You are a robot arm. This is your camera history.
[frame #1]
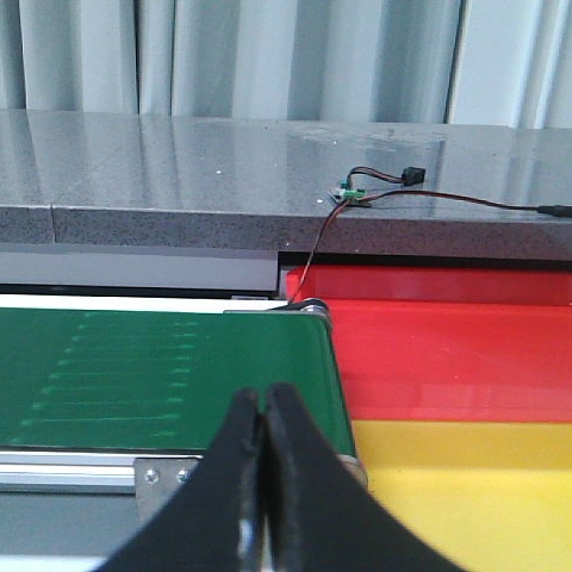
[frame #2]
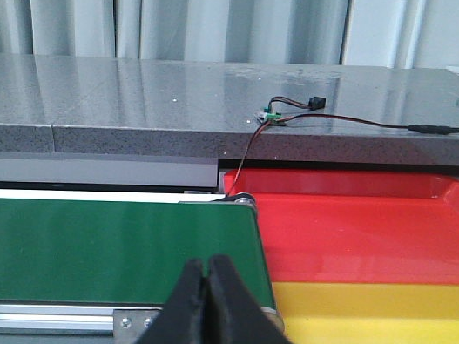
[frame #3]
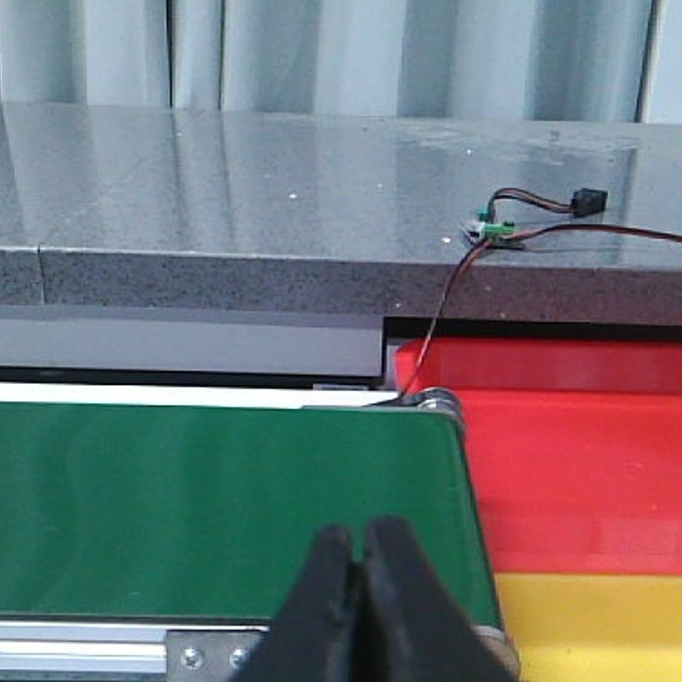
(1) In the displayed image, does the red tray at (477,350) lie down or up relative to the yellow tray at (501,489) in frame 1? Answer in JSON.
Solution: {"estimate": "up"}
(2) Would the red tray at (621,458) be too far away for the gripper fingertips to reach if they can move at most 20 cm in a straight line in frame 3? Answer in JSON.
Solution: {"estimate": true}
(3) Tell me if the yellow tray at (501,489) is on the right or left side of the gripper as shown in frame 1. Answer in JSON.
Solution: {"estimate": "right"}
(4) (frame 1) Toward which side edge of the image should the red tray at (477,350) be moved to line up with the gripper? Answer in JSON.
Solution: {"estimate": "left"}
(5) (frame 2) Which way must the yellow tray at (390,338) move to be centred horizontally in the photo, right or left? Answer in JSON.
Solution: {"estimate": "left"}
